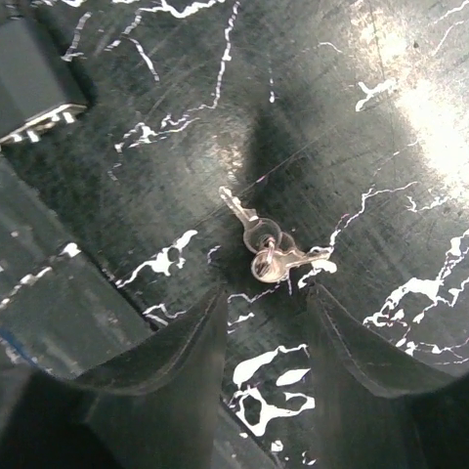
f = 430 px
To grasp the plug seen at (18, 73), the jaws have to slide left.
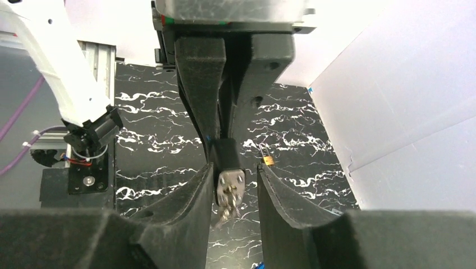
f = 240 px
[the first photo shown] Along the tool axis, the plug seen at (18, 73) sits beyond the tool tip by 53 millimeters.
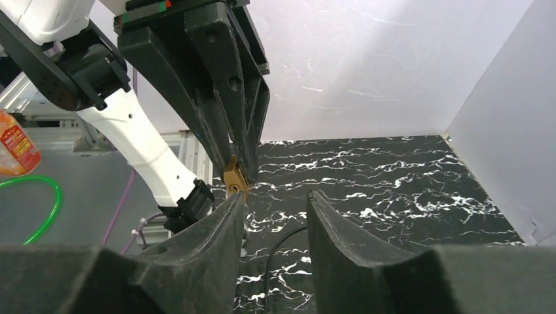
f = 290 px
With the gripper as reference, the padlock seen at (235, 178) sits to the left.
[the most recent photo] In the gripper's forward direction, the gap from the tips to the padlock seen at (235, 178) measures 40 millimeters.
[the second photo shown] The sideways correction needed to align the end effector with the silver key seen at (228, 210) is 4 millimeters to the left.
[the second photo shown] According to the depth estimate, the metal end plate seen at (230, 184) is 145 millimeters from the camera.
